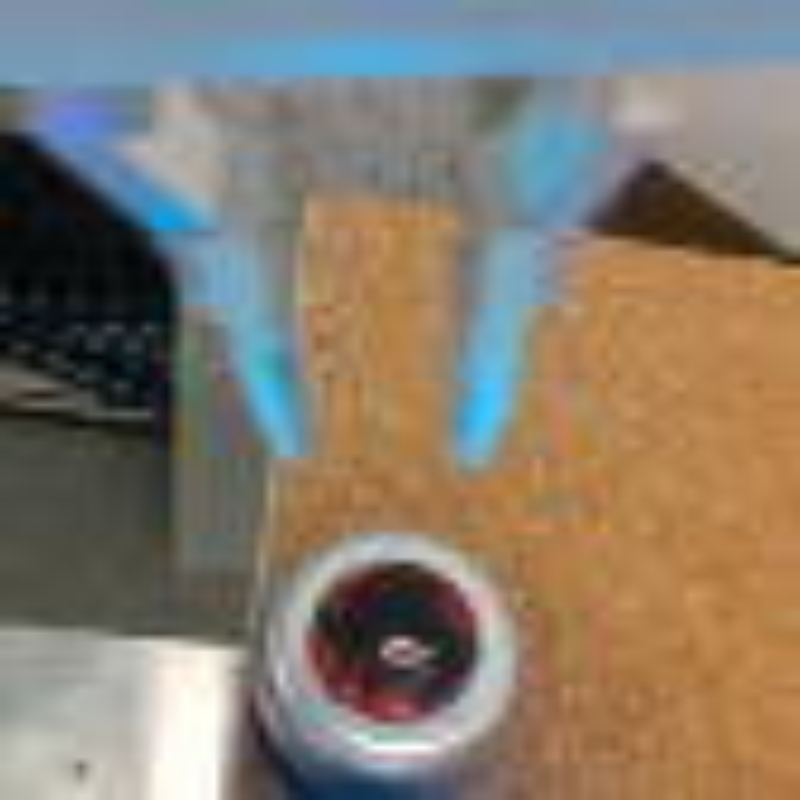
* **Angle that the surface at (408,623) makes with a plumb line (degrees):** 86 deg
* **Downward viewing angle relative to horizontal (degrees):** 52 deg
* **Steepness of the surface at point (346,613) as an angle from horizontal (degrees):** 17 deg
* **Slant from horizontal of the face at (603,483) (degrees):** 0 deg
